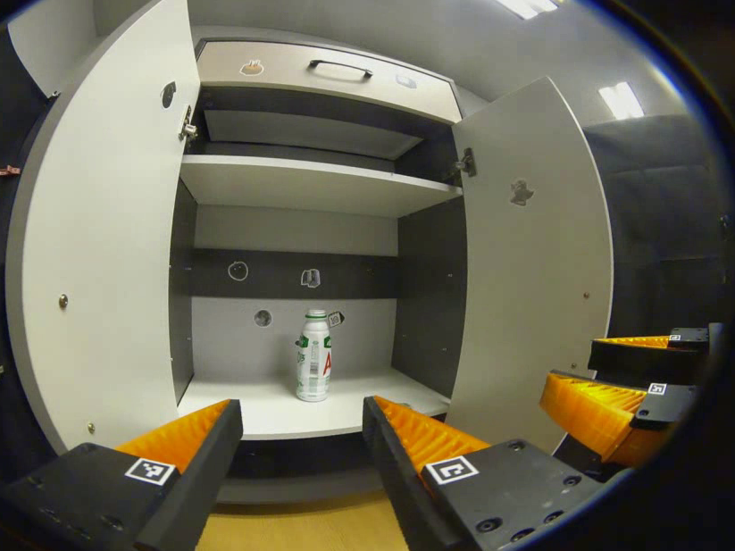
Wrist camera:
**Question:** What's the range from the camera to the cabinet seen at (x=312, y=187)? Tell me briefly.
**Answer:** About 48.5 centimetres.

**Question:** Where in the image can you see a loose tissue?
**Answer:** I can't tell, because I don't see any loose tissue.

**Question:** What's the depth of the point at (x=206, y=358) in this frame? Tell me briefly.
**Answer:** It's 55.2 centimetres away.

**Question:** Let me know the depth of the point at (x=104, y=378). Tell me briefly.
**Answer:** Roughly 12.9 centimetres.

